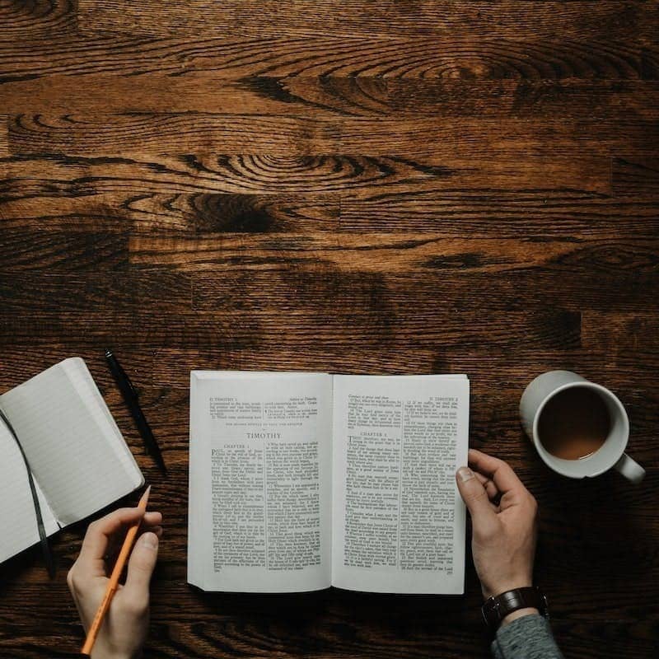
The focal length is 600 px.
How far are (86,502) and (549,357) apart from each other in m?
0.69

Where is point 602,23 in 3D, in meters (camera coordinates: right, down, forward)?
(0.40, -0.45, 0.88)

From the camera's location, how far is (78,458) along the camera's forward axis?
83cm

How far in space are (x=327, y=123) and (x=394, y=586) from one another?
0.67 meters

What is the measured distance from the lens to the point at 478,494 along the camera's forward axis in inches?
30.7

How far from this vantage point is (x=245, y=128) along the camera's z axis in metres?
0.87

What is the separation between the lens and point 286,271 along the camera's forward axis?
2.83 feet

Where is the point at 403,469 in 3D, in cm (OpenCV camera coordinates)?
(10, 20, 84)

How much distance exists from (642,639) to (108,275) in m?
0.93

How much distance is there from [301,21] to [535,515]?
769 millimetres

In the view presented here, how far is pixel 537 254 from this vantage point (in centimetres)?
87

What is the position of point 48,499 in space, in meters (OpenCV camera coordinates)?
(-0.39, 0.24, 0.83)

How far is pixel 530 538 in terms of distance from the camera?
0.78 m

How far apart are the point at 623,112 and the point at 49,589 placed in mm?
1081

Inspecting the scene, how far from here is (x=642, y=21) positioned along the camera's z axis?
886 millimetres

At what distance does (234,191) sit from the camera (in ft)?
2.85

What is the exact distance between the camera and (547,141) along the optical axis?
0.88m

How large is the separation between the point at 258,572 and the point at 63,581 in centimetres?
28
